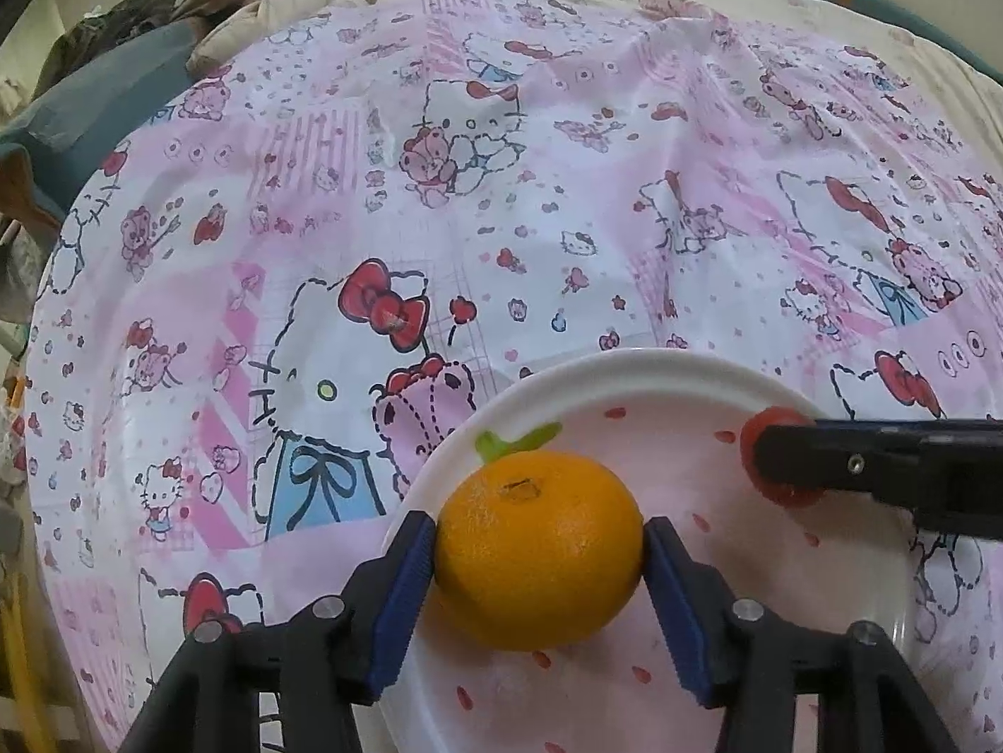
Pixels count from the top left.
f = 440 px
Q1. Tell me if the big orange would slide into a 8.4 centimeters opening without touching the sides.
A1. Yes.

Q2. Determine the distance from the pink cartoon-cat tablecloth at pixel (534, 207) to the tomato at pixel (782, 496). (Unit: centimeters) Leave out the unit.
A2. 17.4

Q3. In this picture, how far from the camera is the pink cartoon-cat tablecloth? (Unit: centimeters) Leave out the unit.
A3. 20.4

